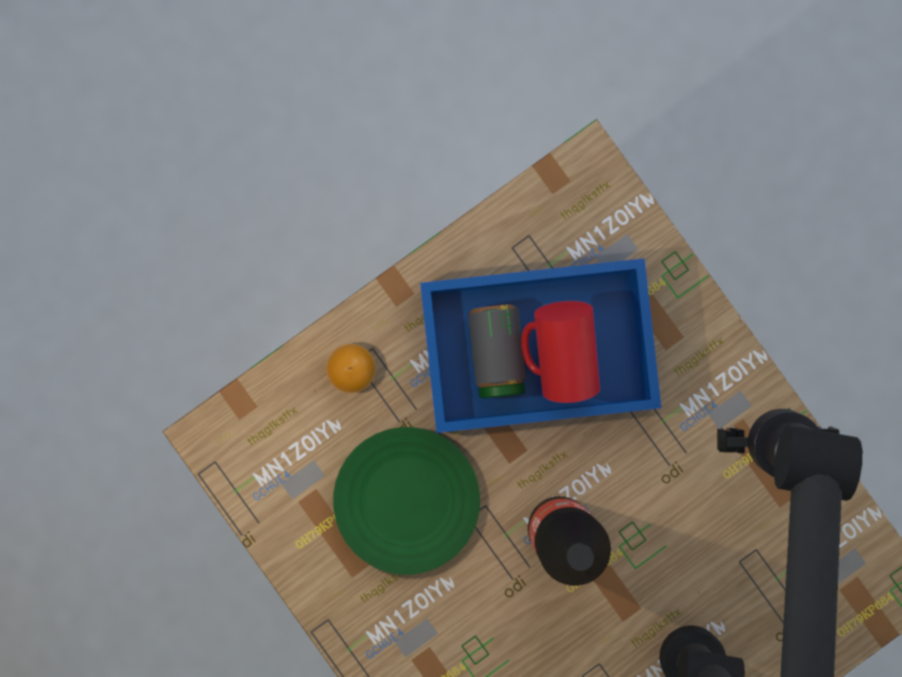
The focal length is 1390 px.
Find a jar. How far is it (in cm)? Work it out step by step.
Pixel: (497, 351)
Endpoints: (492, 307), (502, 395)
Size in the image = sqrt((502 - 492)^2 + (395 - 307)^2) = 89 px
Actual size ≈ 11.9 cm
Distance from the camera = focal length * actual size / size in the image = 1390 * 11.9 / 89 = 185.9 cm
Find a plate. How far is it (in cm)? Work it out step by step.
Pixel: (406, 500)
Endpoints: (406, 427), (406, 574)
Size in the image = 574 - 427 = 147 px
Actual size ≈ 19.9 cm
Distance from the camera = focal length * actual size / size in the image = 1390 * 19.9 / 147 = 188.2 cm
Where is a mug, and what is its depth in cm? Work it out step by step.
Pixel: (565, 351)
Endpoints: (554, 303), (563, 401)
Size in the image = sqrt((563 - 554)^2 + (401 - 303)^2) = 98 px
Actual size ≈ 12.8 cm
Distance from the camera = focal length * actual size / size in the image = 1390 * 12.8 / 98 = 181.6 cm
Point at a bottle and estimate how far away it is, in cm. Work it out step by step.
Pixel: (568, 541)
Endpoints: (537, 555), (600, 524)
Size in the image = sqrt((600 - 537)^2 + (555 - 524)^2) = 70 px
Actual size ≈ 8.5 cm
Distance from the camera = focal length * actual size / size in the image = 1390 * 8.5 / 70 = 168.8 cm
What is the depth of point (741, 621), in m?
1.91
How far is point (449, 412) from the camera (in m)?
1.92
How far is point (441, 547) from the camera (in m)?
1.90
